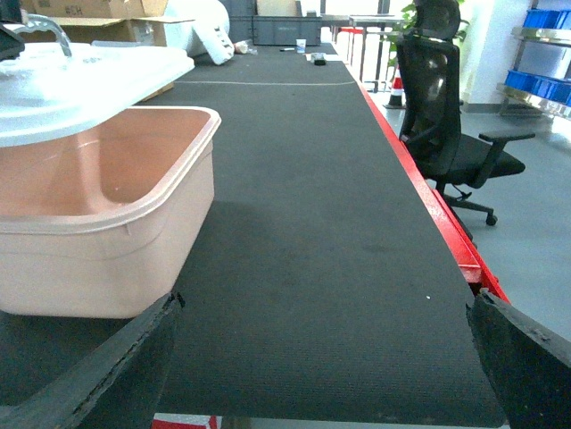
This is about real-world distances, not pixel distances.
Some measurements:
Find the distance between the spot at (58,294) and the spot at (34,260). It comes to 4.9 centimeters.
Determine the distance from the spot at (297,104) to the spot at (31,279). ~101.7 centimeters
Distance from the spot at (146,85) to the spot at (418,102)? About 165.6 centimeters apart.
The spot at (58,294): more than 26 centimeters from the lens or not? yes
